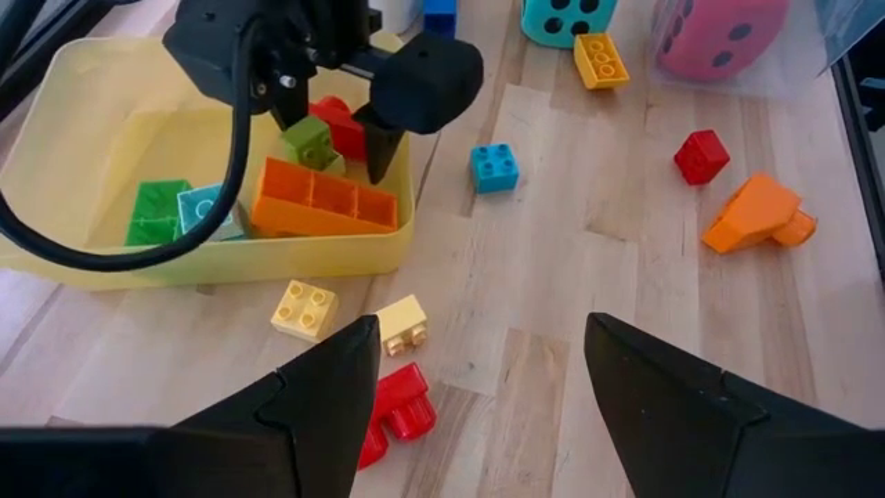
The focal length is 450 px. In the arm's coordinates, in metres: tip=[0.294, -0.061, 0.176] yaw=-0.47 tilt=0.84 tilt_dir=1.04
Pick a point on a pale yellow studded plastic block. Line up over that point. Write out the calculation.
Pale yellow studded plastic block: pixel (302, 318)
Spot straight below the gripper: (446, 427)
Offset right in the image ≈ -0.093 m
Offset up in the image ≈ 0.062 m
Image right, in the arm's axes = (cos(yaw), sin(yaw)) = (cos(-0.47), sin(-0.47)) = (0.892, -0.453)
Image up, in the arm's axes = (-sin(yaw), cos(yaw)) = (0.453, 0.892)
Move = offset right · image right + offset up · image up = -0.093 · (0.892, -0.453) + 0.062 · (0.453, 0.892) = (-0.055, 0.097) m
Goal = tip + move = (0.294, -0.061) + (-0.055, 0.097) = (0.239, 0.036) m
Distance to move = √((-0.055)² + 0.097²) = 0.112 m
Lined up before moving (within 0.02 m)? 0.112 ≥ 0.02, so no
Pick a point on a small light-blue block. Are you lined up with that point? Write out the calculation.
Small light-blue block: pixel (492, 161)
Spot straight below the gripper: (446, 427)
Offset right in the image ≈ 0.037 m
Offset up in the image ≈ 0.196 m
Image right, in the arm's axes = (cos(yaw), sin(yaw)) = (cos(-0.47), sin(-0.47)) = (0.892, -0.453)
Image up, in the arm's axes = (-sin(yaw), cos(yaw)) = (0.453, 0.892)
Move = offset right · image right + offset up · image up = 0.037 · (0.892, -0.453) + 0.196 · (0.453, 0.892) = (0.122, 0.158) m
Goal = tip + move = (0.294, -0.061) + (0.122, 0.158) = (0.416, 0.097) m
Distance to move = √(0.122² + 0.158²) = 0.200 m
Lined up (within 0.02 m)? 0.200 ≥ 0.02, so no
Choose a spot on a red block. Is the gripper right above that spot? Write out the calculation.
Red block: pixel (701, 158)
Spot straight below the gripper: (446, 427)
Offset right in the image ≈ 0.205 m
Offset up in the image ≈ 0.199 m
Image right, in the arm's axes = (cos(yaw), sin(yaw)) = (cos(-0.47), sin(-0.47)) = (0.892, -0.453)
Image up, in the arm's axes = (-sin(yaw), cos(yaw)) = (0.453, 0.892)
Move = offset right · image right + offset up · image up = 0.205 · (0.892, -0.453) + 0.199 · (0.453, 0.892) = (0.273, 0.085) m
Goal = tip + move = (0.294, -0.061) + (0.273, 0.085) = (0.567, 0.024) m
Distance to move = √(0.273² + 0.085²) = 0.286 m
Lined up (within 0.02 m)? 0.286 ≥ 0.02, so no
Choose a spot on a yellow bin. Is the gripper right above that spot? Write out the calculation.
Yellow bin: pixel (125, 129)
Spot straight below the gripper: (446, 427)
Offset right in the image ≈ -0.273 m
Offset up in the image ≈ 0.238 m
Image right, in the arm's axes = (cos(yaw), sin(yaw)) = (cos(-0.47), sin(-0.47)) = (0.892, -0.453)
Image up, in the arm's axes = (-sin(yaw), cos(yaw)) = (0.453, 0.892)
Move = offset right · image right + offset up · image up = -0.273 · (0.892, -0.453) + 0.238 · (0.453, 0.892) = (-0.136, 0.336) m
Goal = tip + move = (0.294, -0.061) + (-0.136, 0.336) = (0.158, 0.275) m
Distance to move = √((-0.136)² + 0.336²) = 0.362 m
Lined up (within 0.02 m)? 0.362 ≥ 0.02, so no
